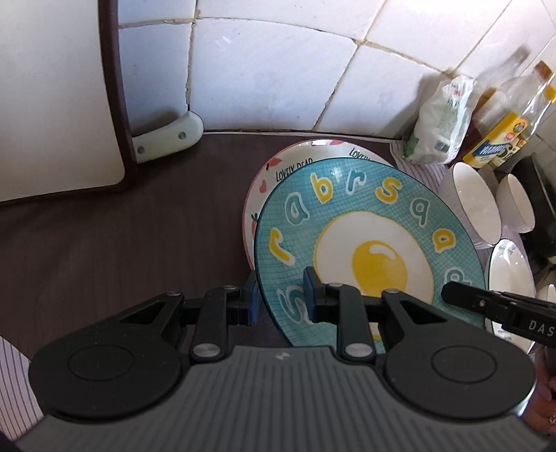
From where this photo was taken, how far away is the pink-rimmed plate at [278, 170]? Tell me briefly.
Looks like 221 mm.
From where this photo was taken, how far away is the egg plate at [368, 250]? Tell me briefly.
Looks like 188 mm.
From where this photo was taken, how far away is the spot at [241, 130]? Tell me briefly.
Looks like 275 mm.
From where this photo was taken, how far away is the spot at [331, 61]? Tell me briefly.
Looks like 215 mm.
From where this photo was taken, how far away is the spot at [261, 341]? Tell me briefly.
Looks like 186 mm.
